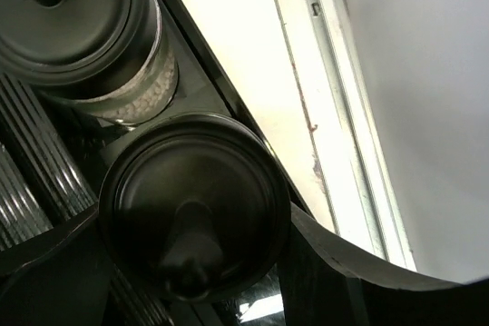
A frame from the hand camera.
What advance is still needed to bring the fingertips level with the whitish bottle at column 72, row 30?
The remaining forward travel before the fingers are even with the whitish bottle at column 72, row 30 is 26 mm.
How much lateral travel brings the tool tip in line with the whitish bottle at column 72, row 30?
To line the gripper up with the whitish bottle at column 72, row 30, it needs to move 40 mm left.
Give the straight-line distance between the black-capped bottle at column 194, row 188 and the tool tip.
Straight-line range from the fingertips to the black-capped bottle at column 194, row 188: 45 mm.
